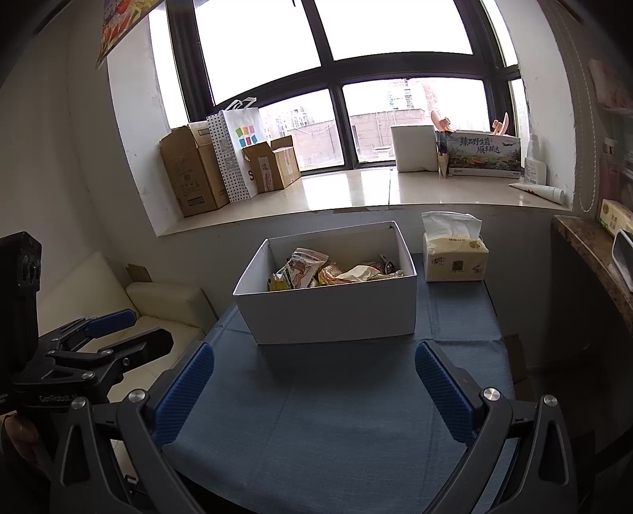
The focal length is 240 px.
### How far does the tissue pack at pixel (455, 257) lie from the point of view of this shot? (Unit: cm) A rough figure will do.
42 cm

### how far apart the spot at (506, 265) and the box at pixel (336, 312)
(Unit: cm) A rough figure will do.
51 cm

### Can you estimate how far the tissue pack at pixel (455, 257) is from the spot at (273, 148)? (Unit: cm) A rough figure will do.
99 cm

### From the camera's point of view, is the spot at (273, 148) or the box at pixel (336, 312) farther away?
The spot at (273, 148)

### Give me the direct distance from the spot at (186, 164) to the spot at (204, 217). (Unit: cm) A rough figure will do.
25 cm

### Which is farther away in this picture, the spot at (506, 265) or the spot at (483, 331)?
The spot at (506, 265)

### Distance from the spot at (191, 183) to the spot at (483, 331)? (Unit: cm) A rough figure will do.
109 cm

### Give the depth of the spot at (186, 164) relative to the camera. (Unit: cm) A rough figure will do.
84 cm

